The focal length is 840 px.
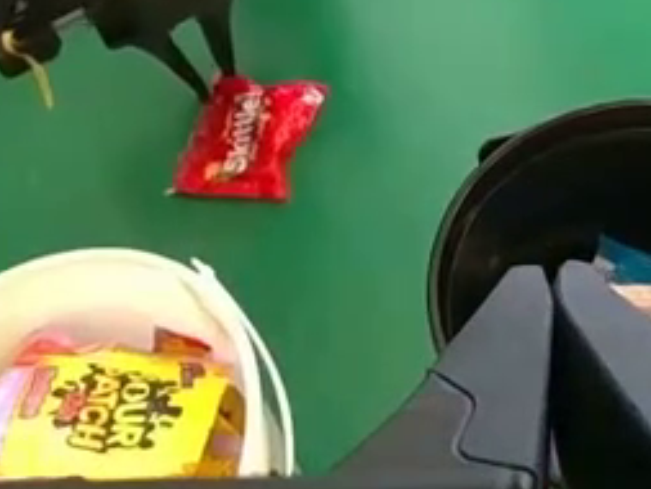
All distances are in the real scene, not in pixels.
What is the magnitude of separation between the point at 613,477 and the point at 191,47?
0.49 m

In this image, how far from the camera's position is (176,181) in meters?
0.48

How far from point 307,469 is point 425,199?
14.4 cm

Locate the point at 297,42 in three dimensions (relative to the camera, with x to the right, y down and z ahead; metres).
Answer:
(-0.016, -0.126, 0.521)

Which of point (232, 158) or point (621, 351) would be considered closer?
point (621, 351)

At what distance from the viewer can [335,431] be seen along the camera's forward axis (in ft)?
1.26

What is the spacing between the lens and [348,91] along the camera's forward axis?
48.8 centimetres

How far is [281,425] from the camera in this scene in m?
0.30

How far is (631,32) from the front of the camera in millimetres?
453

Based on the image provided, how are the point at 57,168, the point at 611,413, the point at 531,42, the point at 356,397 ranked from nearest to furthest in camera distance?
the point at 611,413, the point at 356,397, the point at 531,42, the point at 57,168

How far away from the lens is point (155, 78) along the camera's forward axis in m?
0.54

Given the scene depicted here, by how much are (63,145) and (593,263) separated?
0.33 metres

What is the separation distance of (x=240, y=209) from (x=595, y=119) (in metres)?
0.22

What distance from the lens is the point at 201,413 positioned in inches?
11.98

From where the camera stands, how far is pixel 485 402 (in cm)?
6.7

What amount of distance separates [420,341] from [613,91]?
0.578 ft

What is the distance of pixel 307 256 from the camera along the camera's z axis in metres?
0.43

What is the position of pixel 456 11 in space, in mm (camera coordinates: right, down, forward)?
(81, -143, 499)

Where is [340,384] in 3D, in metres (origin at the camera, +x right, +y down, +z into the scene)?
(0.009, 0.063, 0.394)

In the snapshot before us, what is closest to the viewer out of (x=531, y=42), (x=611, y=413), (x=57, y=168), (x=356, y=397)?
(x=611, y=413)

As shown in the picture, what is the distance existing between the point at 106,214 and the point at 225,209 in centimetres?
6.8

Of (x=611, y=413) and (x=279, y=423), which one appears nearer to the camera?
(x=611, y=413)
